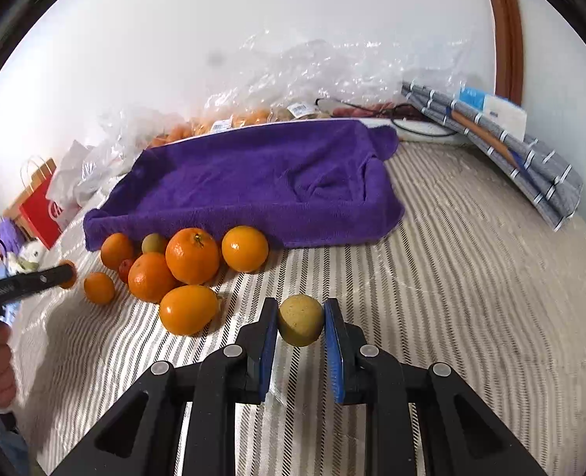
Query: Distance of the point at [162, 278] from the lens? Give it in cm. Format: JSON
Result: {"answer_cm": 16.0}
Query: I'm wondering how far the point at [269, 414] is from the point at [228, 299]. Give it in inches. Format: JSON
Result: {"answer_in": 3.3}
